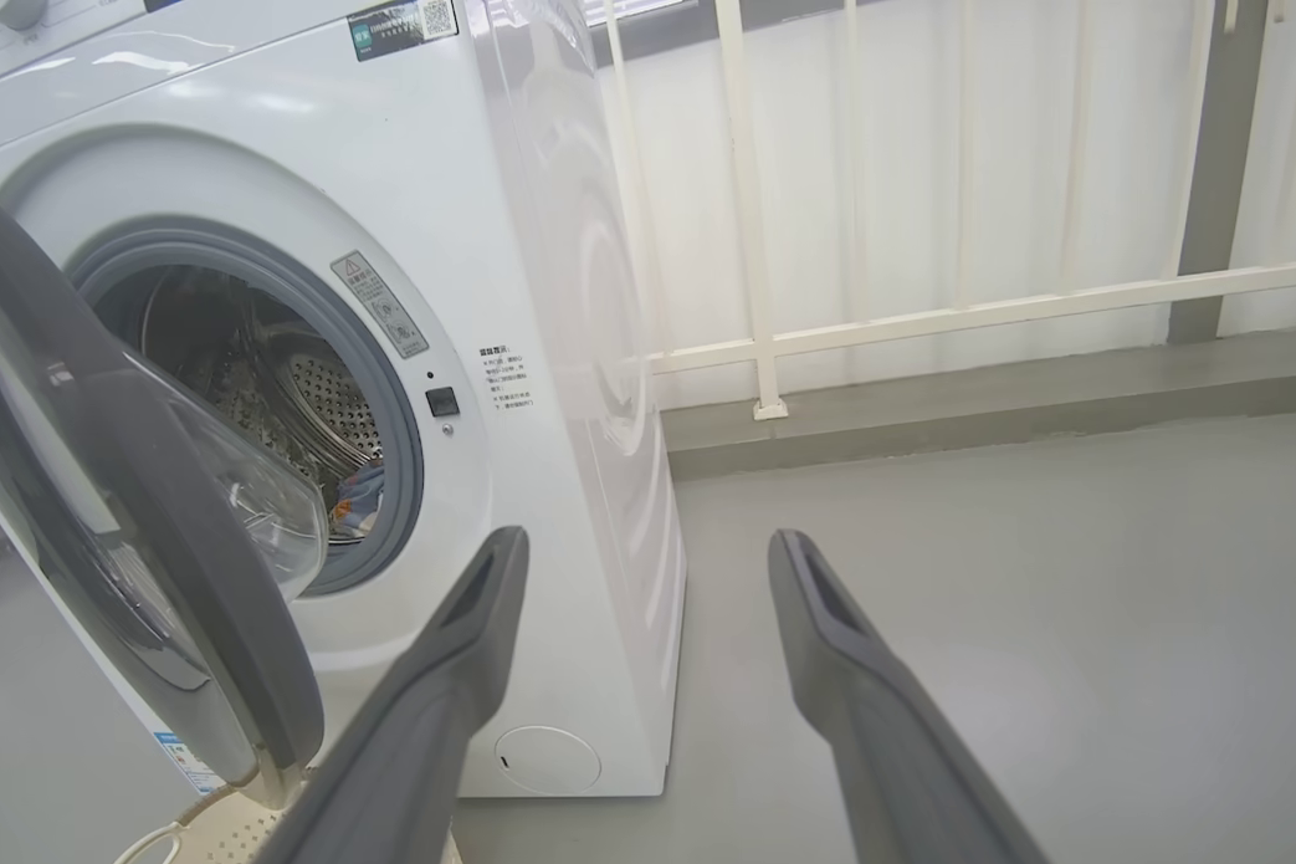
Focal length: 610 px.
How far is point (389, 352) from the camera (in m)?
0.45
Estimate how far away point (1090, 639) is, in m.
0.68
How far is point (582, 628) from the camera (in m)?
0.51
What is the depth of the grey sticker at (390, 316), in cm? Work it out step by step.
True span: about 8.3 cm
Edges: (343, 256), (419, 353)
Span in pixels = sqrt((419 - 343)^2 + (353 - 256)^2) = 123 px
Depth = focal length * true span / span in pixels = 610 * 8.3 / 123 = 41.2 cm
